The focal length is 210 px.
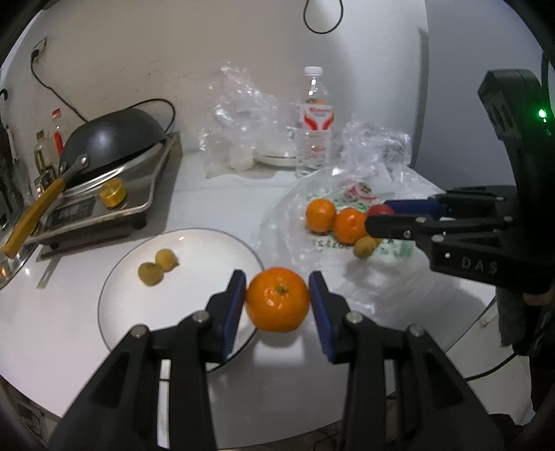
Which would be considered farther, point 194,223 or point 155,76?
point 155,76

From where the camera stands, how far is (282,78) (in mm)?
559

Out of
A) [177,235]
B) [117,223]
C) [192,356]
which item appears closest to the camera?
[192,356]

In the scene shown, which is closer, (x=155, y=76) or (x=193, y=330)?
(x=193, y=330)

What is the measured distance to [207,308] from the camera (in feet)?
0.28

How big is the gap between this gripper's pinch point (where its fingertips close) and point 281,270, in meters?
0.01

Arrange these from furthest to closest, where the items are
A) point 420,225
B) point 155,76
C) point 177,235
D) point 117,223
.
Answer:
point 155,76
point 117,223
point 177,235
point 420,225

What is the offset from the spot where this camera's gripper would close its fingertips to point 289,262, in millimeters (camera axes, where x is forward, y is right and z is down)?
(84, 14, 4)

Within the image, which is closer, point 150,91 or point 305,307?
point 305,307

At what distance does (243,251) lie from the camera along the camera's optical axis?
0.22 metres

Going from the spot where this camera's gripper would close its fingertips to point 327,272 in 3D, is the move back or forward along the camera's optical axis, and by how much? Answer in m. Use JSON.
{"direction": "forward", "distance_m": 0.100}

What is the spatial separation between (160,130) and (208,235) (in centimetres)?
36.5

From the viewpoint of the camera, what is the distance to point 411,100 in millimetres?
683

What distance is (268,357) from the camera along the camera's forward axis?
6.10 inches

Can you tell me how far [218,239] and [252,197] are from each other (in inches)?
6.01

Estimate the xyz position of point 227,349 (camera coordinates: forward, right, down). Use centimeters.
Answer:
(7.0, -1.9, 4.8)

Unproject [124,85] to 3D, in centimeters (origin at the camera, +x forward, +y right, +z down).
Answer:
(41.9, -46.4, -42.4)

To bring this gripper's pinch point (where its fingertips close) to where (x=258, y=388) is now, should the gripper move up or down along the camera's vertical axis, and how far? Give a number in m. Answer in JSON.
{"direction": "down", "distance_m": 0.095}

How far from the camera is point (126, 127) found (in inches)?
12.94

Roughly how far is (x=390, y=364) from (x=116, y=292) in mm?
279

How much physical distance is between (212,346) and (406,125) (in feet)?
3.44

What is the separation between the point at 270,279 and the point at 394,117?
93.1 centimetres

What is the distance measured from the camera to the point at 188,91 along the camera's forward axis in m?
0.51

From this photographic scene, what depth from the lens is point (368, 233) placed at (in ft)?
0.49

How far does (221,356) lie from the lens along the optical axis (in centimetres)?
6.4

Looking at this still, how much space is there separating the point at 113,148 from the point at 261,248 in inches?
13.70

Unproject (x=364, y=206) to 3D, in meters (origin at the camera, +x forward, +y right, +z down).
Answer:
(0.327, 0.145, -0.029)
